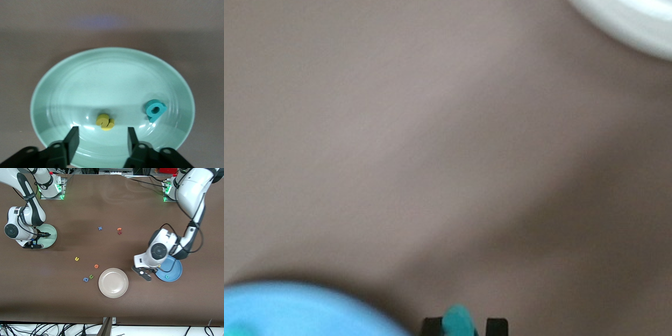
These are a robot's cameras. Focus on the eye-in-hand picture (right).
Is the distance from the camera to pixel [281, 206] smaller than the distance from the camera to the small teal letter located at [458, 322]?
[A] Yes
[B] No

[B] No

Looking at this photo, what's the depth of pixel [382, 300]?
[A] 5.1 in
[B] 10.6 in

[B] 10.6 in

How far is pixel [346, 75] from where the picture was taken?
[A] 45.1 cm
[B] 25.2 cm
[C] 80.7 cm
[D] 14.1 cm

[B] 25.2 cm

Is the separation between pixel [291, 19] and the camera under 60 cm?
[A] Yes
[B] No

[A] Yes

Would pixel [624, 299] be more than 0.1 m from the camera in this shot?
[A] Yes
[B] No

[A] Yes

